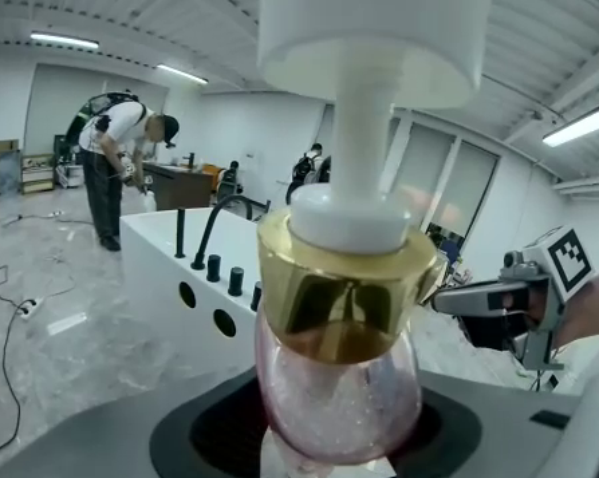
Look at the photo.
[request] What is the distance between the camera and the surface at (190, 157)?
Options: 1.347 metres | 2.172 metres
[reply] 2.172 metres
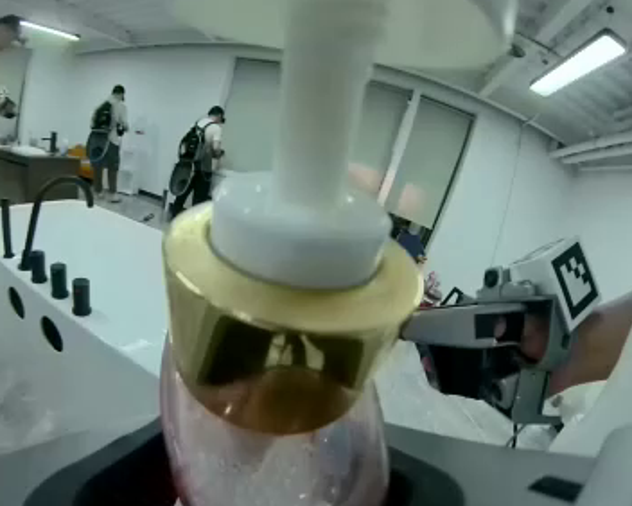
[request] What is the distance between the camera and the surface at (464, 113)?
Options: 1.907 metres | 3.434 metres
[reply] 3.434 metres
